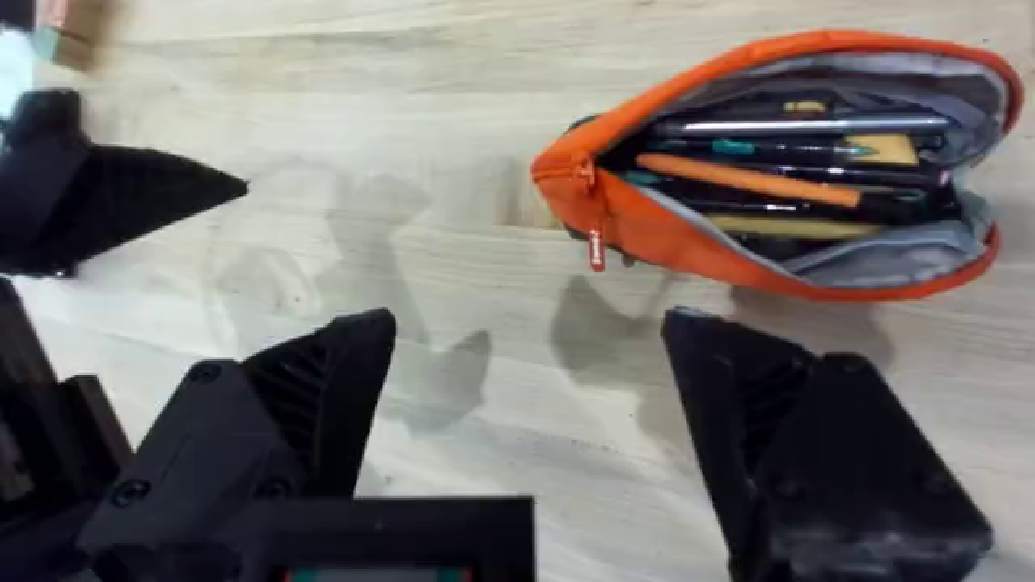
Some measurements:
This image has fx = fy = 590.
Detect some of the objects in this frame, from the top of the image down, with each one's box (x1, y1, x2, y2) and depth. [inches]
orange pencil case: [532, 31, 1024, 301]; 11.5 in
silver pen: [653, 113, 953, 137]; 11.4 in
wooden block: [846, 134, 919, 167]; 11.6 in
black pen: [645, 139, 877, 163]; 12.0 in
orange pen: [636, 154, 864, 209]; 12.8 in
black pen: [734, 162, 951, 191]; 11.2 in
black pen: [623, 171, 957, 225]; 11.3 in
yellow pencil: [707, 215, 881, 241]; 12.1 in

